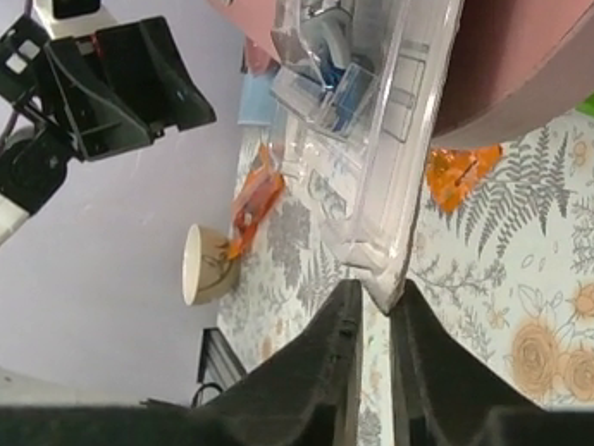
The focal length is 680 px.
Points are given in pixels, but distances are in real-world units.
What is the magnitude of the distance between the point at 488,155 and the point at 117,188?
2.342ft

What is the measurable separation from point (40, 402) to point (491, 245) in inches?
21.46

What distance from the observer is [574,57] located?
104 mm

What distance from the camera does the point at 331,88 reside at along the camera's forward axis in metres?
0.159

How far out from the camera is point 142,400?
3.536ft

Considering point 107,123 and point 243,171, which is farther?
point 243,171

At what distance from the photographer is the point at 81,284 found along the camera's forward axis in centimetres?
105.7

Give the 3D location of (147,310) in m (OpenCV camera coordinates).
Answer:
(-0.231, 0.137, 1.100)

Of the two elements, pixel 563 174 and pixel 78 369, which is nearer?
pixel 563 174

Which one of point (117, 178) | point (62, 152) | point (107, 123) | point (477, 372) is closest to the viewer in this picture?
point (477, 372)

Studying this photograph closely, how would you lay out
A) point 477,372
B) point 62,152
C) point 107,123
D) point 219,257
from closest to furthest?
point 477,372, point 107,123, point 62,152, point 219,257

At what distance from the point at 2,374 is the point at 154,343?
0.378m

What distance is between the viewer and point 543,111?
0.119 meters

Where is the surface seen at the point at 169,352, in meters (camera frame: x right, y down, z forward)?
(-0.202, 0.208, 1.130)

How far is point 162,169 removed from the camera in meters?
1.050

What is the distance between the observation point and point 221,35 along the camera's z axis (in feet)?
3.396

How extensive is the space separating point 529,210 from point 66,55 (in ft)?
1.249

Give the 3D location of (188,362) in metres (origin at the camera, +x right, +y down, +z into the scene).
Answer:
(-0.175, 0.228, 1.146)

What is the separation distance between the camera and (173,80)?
1.909 feet

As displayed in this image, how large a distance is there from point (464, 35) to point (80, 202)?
0.960m

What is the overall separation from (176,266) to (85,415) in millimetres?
1076

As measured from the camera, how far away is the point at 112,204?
3.413 ft

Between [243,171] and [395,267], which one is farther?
[243,171]
